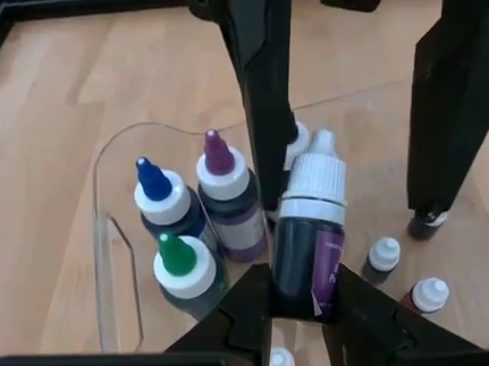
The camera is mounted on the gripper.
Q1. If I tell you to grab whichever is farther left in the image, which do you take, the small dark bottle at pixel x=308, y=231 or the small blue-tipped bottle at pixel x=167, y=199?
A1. the small blue-tipped bottle

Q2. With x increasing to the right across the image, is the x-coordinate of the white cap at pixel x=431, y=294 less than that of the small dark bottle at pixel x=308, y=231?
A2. no

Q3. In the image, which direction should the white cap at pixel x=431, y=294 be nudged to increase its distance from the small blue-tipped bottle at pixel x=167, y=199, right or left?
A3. right

